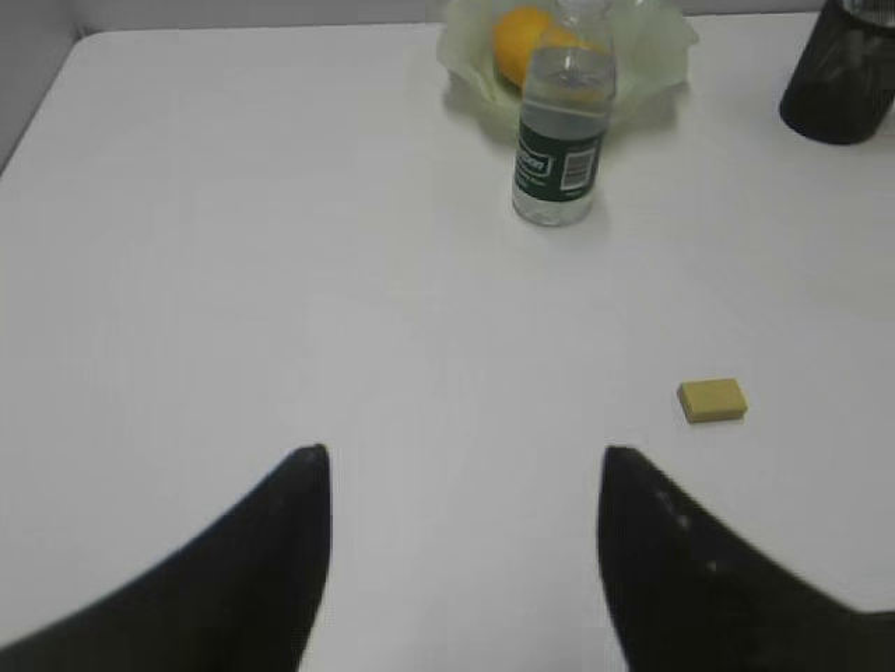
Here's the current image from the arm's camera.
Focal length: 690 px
the yellow eraser L/R of the fingertips	Right
lateral correction for the bottle at (569, 80)	Right
the bottle at (569, 80) vertical displacement from fingertip boresight, wrist camera	5.7 cm up
the yellow eraser along-axis distance ahead of gripper	24.6 cm
remaining end effector advance to the bottle at (569, 80)	33.4 cm
